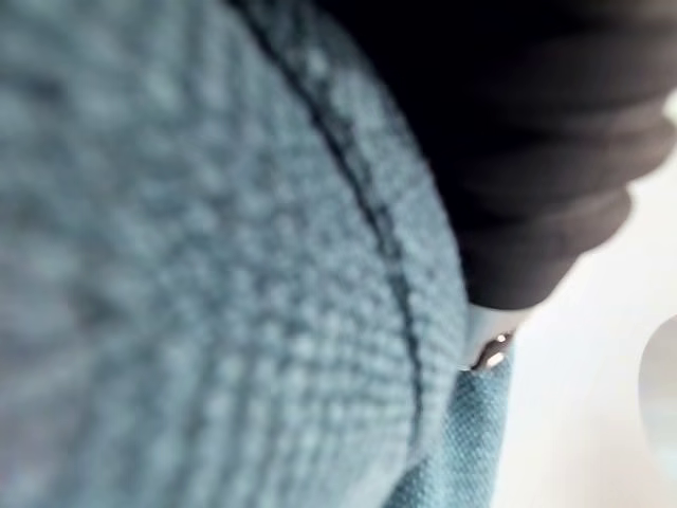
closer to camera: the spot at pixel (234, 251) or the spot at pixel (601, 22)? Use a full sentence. In this photo, of the spot at pixel (234, 251) and the spot at pixel (601, 22), the one closer to the camera is the spot at pixel (234, 251).
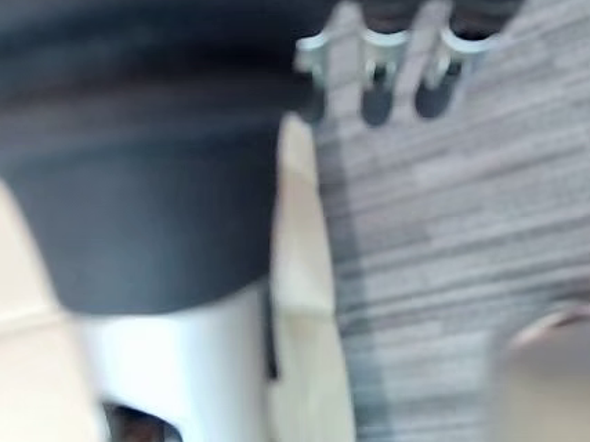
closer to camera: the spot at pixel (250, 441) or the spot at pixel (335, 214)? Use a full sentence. In this photo, of the spot at pixel (250, 441) and the spot at pixel (335, 214), the one closer to the camera is the spot at pixel (250, 441).
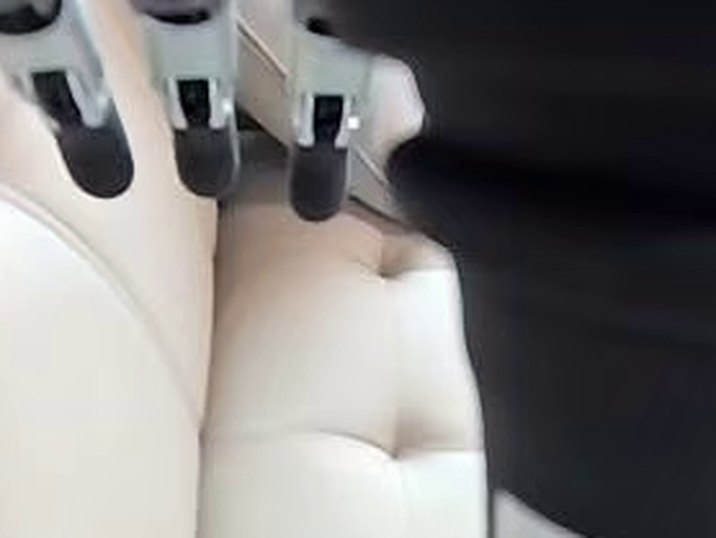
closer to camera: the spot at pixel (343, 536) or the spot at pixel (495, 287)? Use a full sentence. In this photo, of the spot at pixel (343, 536) and the spot at pixel (495, 287), the one closer to the camera is the spot at pixel (495, 287).
